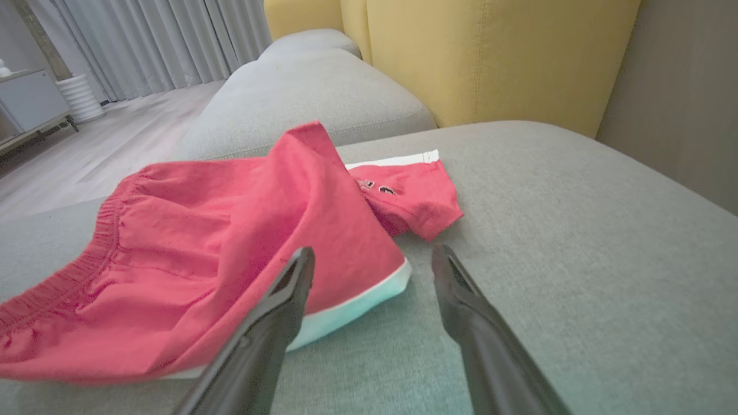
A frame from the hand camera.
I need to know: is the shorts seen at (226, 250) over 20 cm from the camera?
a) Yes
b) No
b
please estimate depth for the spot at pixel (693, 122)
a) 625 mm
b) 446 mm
b
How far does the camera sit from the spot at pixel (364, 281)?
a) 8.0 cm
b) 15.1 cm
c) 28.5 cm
b
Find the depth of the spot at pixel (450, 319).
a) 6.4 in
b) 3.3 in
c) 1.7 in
b
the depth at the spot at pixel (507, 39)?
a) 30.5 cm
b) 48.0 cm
b
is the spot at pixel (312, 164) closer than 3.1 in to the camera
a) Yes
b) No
b
